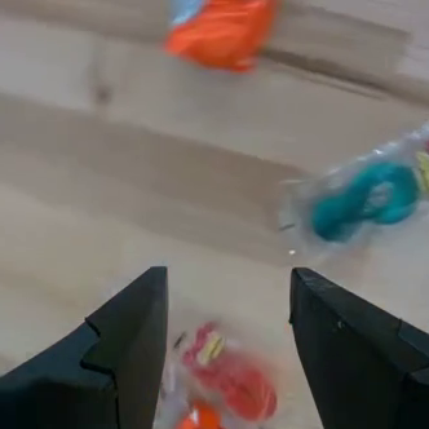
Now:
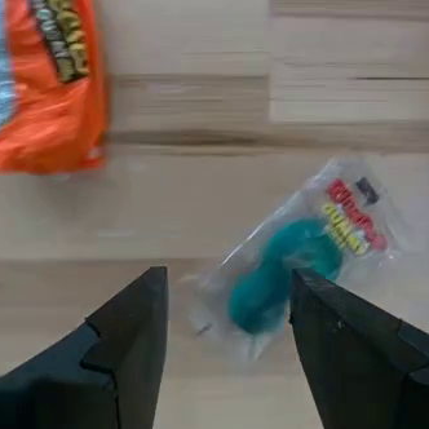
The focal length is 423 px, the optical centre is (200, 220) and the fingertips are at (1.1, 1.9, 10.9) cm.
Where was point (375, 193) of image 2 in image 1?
out of view
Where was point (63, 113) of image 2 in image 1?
[238, 21]
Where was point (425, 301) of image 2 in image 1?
out of view
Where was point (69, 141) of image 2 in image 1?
[234, 46]
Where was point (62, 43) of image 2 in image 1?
out of view
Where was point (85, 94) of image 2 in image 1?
[261, 11]
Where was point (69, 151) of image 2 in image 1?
[231, 55]
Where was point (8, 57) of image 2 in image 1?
out of view
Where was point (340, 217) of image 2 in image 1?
out of view
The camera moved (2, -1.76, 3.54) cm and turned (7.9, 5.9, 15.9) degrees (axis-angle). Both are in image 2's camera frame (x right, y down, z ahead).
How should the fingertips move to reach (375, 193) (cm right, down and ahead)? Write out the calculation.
In image 1: out of view, so can't triangulate
Depth ≈ 13.6 cm
Right of the camera = (x − centre x) × depth / focal length = (375 − 200) × 13.6 / 423 = 5.6 cm
Down from the camera = (y − centre y) × depth / focal length = (193 − 220) × 13.6 / 423 = -0.9 cm
From the fingertips = (right, down, depth) − fingertips = (5.6, -0.9, 13.6) − (1.1, 1.9, 10.9) = (4.5, -2.8, 2.7) cm
Between the fingers? no
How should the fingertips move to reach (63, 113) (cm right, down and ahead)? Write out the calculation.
In image 1: (238, 21)
Lens distortion: small
With the camera's turn undone = (238, 21) rotated by (-7.9, -5.9, -15.9) degrees = (149, 91)
Parallax in x = 149 − 63 = 86 px
Pixels from centre = 149 − 200 = -51 px
Depth = (focal length × move right − pixels from centre × move ahead) / parallax = (423 × 2 − (-51) × 3.54) / 86 = (846 − (-180.54)) / 86 = 1026.54 / 86 = 11.9 cm
Right of the camera = (x − centre x) × depth / focal length = (63 − 200) × 11.9 / 423 = -3.9 cm
Down from the camera = (y − centre y) × depth / focal length = (113 − 220) × 11.9 / 423 = -3.0 cm
From the fingertips = (right, down, depth) − fingertips = (-3.9, -3.0, 11.9) − (1.1, 1.9, 10.9) = (-5.0, -4.9, 1.0) cm
Between the fingers? no
